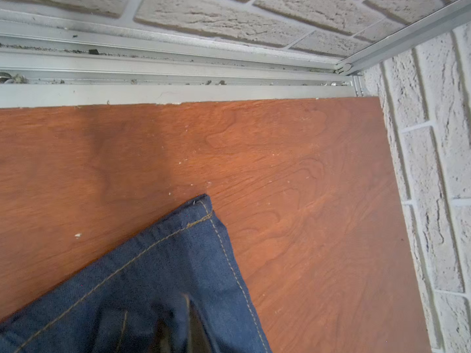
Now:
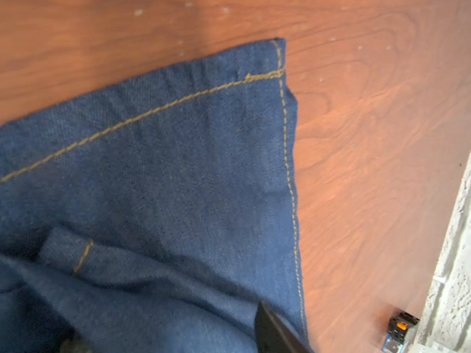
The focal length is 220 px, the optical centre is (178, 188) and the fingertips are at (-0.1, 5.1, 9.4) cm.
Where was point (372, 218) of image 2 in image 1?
[339, 291]
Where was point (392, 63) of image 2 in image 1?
[313, 184]
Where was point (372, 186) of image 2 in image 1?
[329, 266]
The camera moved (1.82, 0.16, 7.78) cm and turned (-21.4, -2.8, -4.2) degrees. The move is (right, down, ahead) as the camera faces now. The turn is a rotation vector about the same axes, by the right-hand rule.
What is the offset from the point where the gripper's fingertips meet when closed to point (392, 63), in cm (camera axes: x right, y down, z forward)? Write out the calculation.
Same point in image 1: (313, 184)
Lens distortion: small
Without the rotation = (313, 184) rotated by (21.4, 2.8, 4.2) degrees = (342, 108)
Shift in x = 342 - 392 = -50 px
Pixels from centre = 342 - 178 = 164 px
Depth = (focal length × move right - pixels from centre × move ahead) / shift = (220 × 1.82 - 164 × 7.78) / (-50) = (400.4 - 1275.92) / (-50) = -875.52 / (-50) = 17.5 cm
Right of the camera ≈ 17.1 cm
Down from the camera ≈ -9.3 cm
From the fingertips = (right, down, depth) - fingertips = (17.1, -9.3, 17.5) - (-0.1, 5.1, 9.4) = (17.2, -14.4, 8.1) cm
Between the fingers? no
